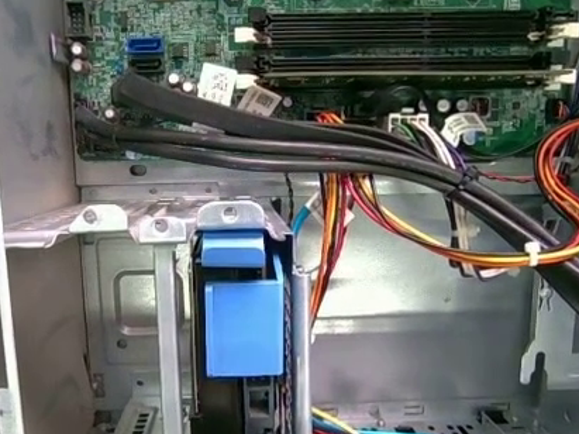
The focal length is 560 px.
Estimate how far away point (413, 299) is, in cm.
31.2
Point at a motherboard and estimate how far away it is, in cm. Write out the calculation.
Position in the image: (366, 19)
Endpoints: (68, 36), (572, 36)
Span in pixels = 572 − 68 = 504 px
Physical span ≈ 23.5 cm
Depth = focal length × physical span ÷ span in pixels = 560 × 23.5 ÷ 504 = 26.1 cm
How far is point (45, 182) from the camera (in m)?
0.243
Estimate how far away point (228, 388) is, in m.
0.157
